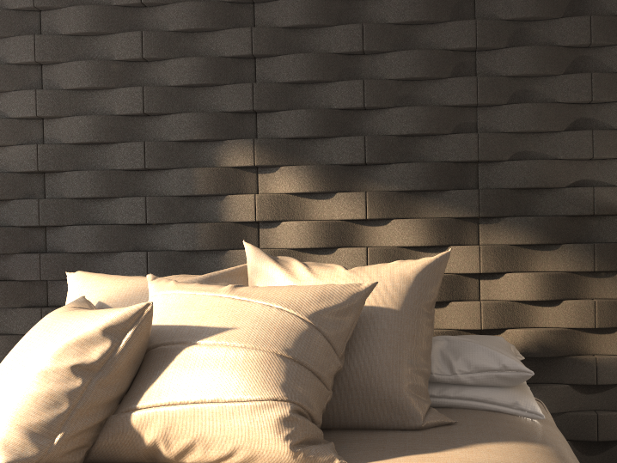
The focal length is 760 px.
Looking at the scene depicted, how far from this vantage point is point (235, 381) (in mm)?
1696

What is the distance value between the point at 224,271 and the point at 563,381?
125 centimetres

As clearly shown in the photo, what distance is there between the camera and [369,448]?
179 cm

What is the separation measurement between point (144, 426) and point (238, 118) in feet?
4.50

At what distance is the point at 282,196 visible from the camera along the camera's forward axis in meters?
2.76

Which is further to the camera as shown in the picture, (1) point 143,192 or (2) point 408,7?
(1) point 143,192

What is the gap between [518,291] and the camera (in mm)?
2604

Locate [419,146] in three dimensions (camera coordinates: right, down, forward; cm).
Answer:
(40, -31, 270)

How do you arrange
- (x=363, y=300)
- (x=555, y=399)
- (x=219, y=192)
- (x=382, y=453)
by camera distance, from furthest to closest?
(x=219, y=192), (x=555, y=399), (x=363, y=300), (x=382, y=453)

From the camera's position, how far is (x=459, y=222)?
2661 mm

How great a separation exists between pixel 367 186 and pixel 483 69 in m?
0.59

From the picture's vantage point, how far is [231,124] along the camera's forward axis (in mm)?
2794

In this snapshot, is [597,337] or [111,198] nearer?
[597,337]

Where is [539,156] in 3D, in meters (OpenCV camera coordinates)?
(0.82, -0.27, 2.62)

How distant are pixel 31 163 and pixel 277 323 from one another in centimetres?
151

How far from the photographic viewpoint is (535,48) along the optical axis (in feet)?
8.50

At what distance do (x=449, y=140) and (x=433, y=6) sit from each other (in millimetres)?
475

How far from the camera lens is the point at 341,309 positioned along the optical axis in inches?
74.2

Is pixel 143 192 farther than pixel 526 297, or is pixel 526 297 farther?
pixel 143 192

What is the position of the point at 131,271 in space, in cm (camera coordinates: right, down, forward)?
(-64, 15, 283)

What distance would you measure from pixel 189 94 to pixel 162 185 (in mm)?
346

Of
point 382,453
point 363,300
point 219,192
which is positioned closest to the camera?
point 382,453

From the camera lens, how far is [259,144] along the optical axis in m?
2.75
